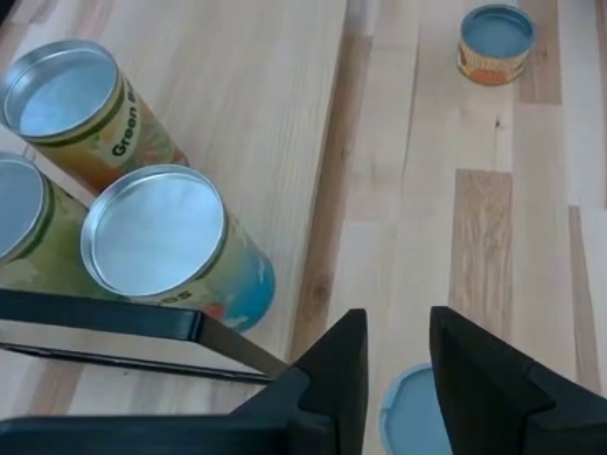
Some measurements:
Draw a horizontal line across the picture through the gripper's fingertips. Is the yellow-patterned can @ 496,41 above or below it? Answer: In the picture, the yellow-patterned can @ 496,41 is above the gripper's fingertips.
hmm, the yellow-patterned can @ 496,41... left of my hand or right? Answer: Pretty sure it's right.
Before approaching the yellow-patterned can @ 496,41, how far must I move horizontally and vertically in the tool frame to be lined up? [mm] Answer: It's 112 mm right and 96 mm up in the gripper's frame.
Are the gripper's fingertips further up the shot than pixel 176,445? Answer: Yes.
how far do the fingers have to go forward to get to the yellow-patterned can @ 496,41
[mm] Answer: About 333 mm.
